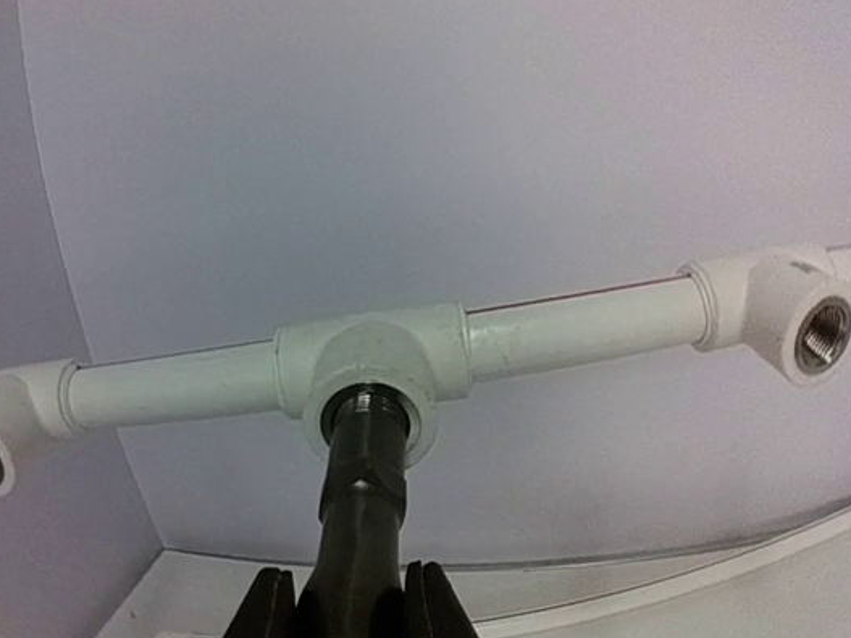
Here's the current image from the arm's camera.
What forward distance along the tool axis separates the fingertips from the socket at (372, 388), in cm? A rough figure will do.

about 7 cm

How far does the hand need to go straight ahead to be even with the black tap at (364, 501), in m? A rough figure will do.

about 0.02 m

